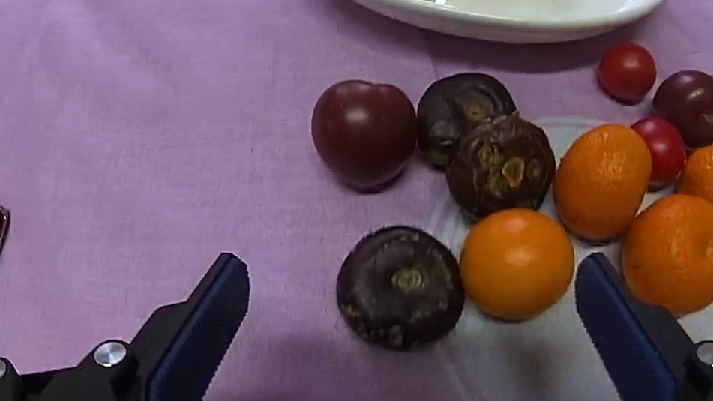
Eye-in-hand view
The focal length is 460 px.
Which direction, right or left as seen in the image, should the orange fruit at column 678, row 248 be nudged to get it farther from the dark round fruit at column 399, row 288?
right
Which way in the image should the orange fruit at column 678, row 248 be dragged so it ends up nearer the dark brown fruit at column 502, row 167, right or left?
left
